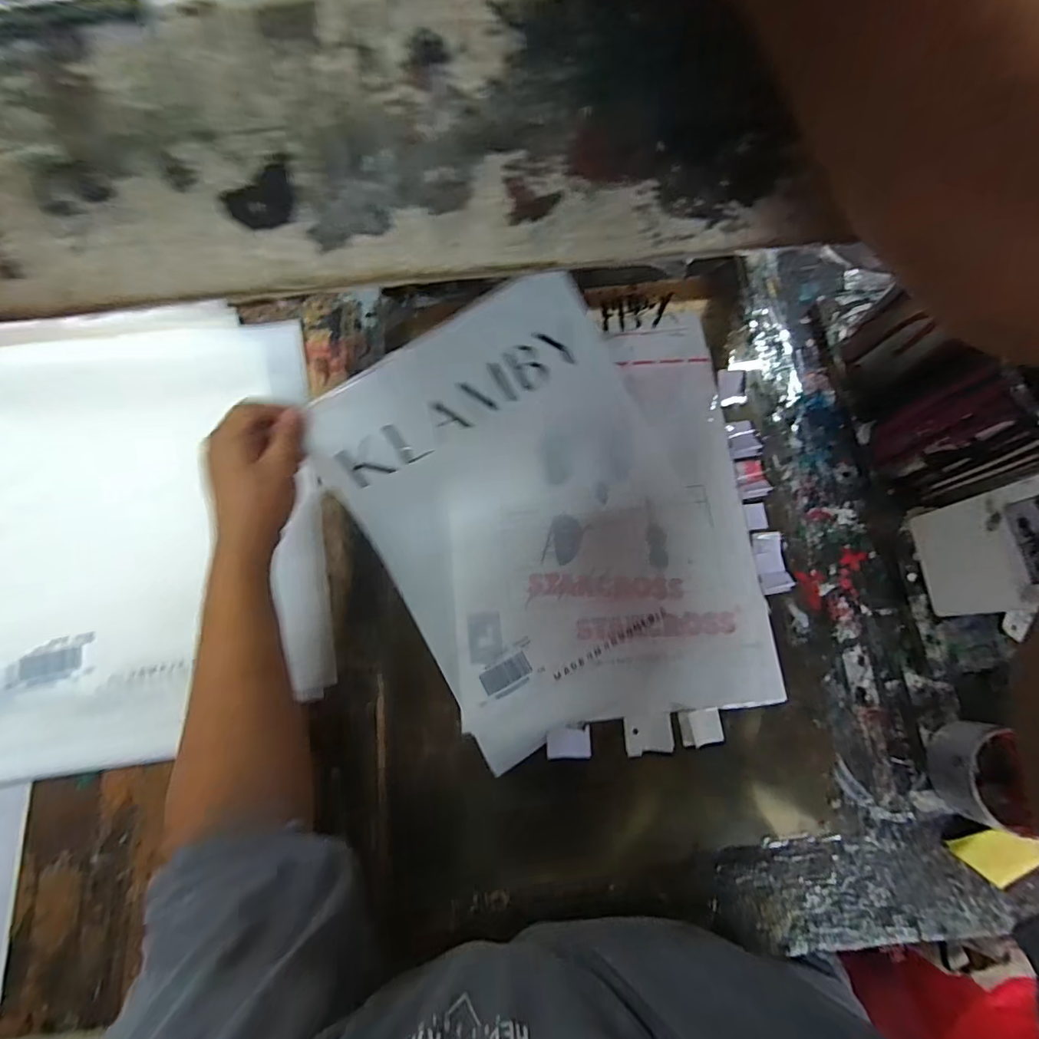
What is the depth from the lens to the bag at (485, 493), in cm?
46.7
